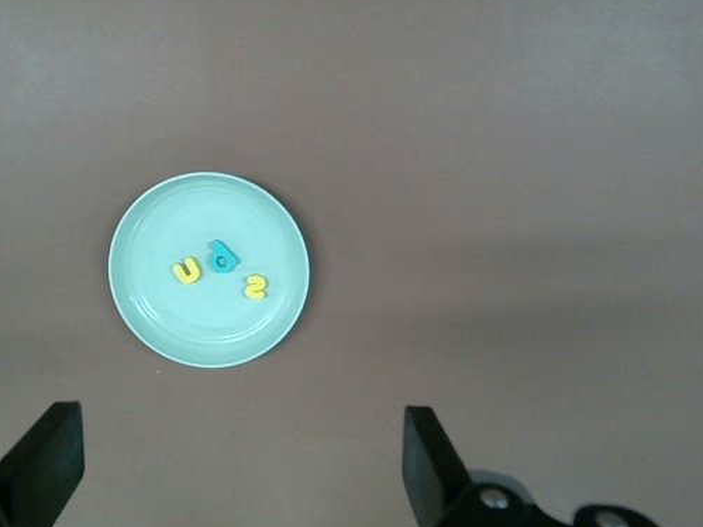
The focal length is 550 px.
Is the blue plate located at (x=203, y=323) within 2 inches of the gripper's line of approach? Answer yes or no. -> no
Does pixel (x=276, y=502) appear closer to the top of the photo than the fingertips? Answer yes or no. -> No.
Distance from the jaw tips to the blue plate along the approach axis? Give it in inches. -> 15.6 inches along the approach axis.
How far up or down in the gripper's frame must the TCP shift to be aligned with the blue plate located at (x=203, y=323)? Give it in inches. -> Go 3.7 inches down.
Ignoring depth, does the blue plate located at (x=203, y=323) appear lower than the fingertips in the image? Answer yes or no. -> No.
